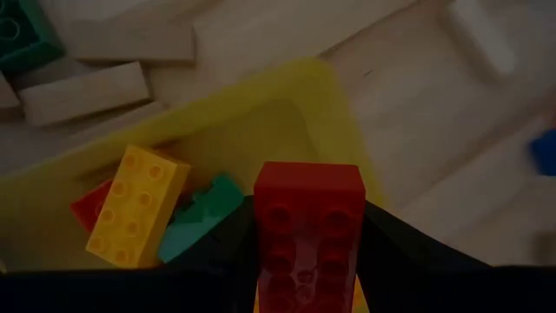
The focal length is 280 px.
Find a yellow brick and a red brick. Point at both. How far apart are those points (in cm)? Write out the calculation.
Yellow brick: at (135, 204), depth ~ 15.3 cm
Red brick: at (308, 216), depth ~ 8.1 cm
Difference across the image ~ 8.8 cm
Depth difference = 15.3 - 8.1 = 7.2 cm
Distance = sqrt(difference across the image**2 + depth difference**2) = sqrt(8.8**2 + 7.2**2) = 11.4 cm
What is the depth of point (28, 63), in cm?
17.8
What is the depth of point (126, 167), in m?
0.155
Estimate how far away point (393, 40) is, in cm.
22.1
